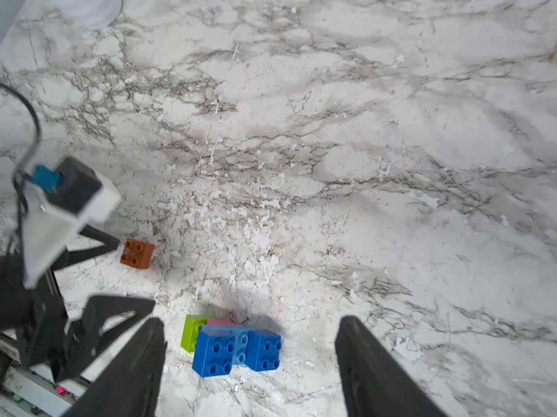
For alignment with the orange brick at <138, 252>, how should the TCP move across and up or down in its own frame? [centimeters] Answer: The in-plane displacement from the gripper axis to the orange brick at <138, 252> amounts to 13.6 cm to the left and 15.0 cm down.
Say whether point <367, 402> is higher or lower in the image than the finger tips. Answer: In the image, point <367, 402> appears lower than the finger tips.
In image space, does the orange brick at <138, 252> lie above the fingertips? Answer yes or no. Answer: Yes.
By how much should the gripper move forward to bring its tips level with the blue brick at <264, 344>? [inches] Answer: That'd be 4.8 in.
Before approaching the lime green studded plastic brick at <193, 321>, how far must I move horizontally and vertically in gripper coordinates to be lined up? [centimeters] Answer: The gripper should go 5.7 cm to the left and 18.0 cm down.
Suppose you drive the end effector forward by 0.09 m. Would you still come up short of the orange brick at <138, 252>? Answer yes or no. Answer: Yes.
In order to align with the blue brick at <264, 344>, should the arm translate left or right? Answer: Easy: right.
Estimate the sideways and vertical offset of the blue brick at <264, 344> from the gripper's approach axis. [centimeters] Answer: The alignment correction needed for the blue brick at <264, 344> in the gripper's own frame is 2.0 cm to the right and 18.3 cm down.
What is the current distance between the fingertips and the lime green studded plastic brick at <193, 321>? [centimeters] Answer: Roughly 23.7 cm.
